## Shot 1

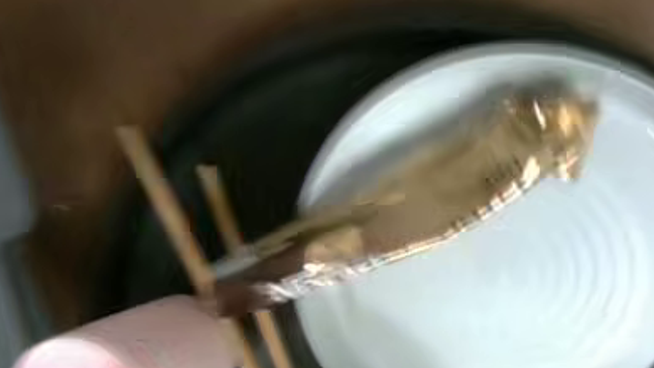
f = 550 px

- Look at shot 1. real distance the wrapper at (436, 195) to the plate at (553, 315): 7.8 centimetres.
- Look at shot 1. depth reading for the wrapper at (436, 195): 23.7 centimetres.
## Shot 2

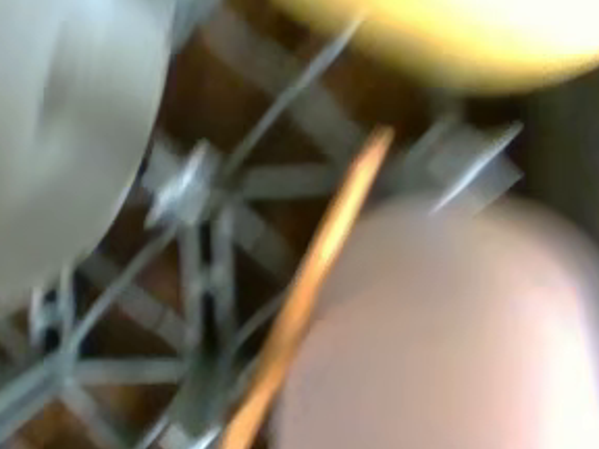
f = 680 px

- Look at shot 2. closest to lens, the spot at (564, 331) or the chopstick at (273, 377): The spot at (564, 331).
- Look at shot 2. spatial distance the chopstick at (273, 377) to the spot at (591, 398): 6.5 centimetres.
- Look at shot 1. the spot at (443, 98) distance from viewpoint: 24.5 centimetres.
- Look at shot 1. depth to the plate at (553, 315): 24.2 centimetres.
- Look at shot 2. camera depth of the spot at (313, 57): 21.1 centimetres.
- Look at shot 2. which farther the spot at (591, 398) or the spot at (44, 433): The spot at (44, 433).
